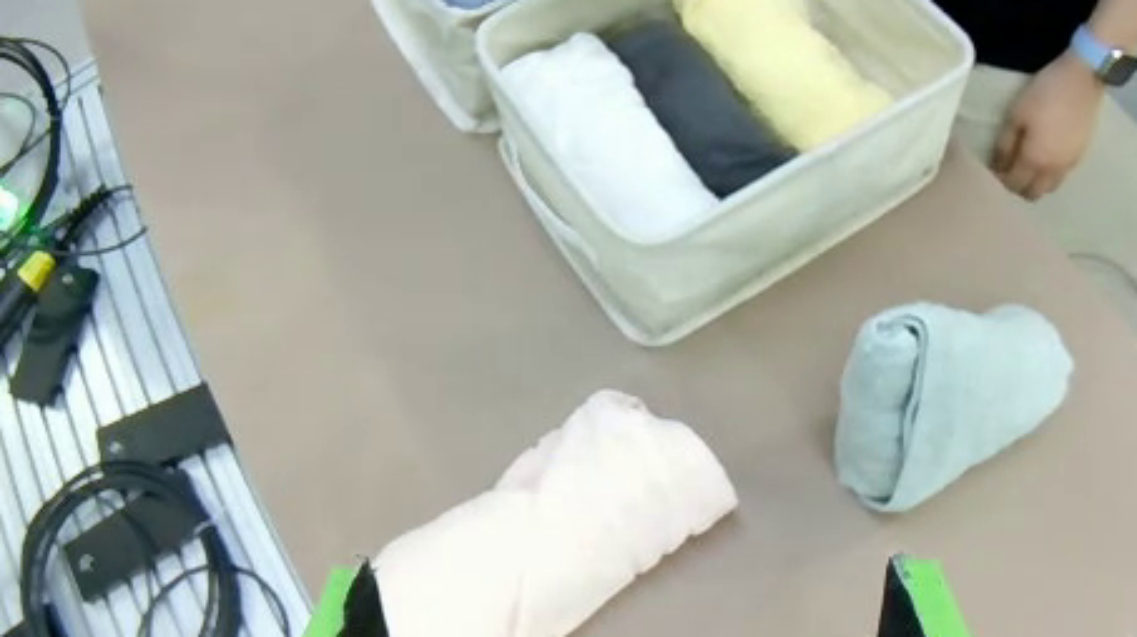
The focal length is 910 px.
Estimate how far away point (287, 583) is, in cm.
70.0
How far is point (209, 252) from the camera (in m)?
0.671
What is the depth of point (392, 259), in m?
0.664
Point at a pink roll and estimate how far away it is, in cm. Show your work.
Position in the image: (555, 545)
Endpoints: (497, 485), (592, 615)
Apparent size = √((592 - 497)² + (615 - 485)²) = 161 px
Actual size ≈ 9.4 cm
Distance from the camera = focal length × actual size / apparent size = 910 × 9.4 / 161 = 53.1 cm
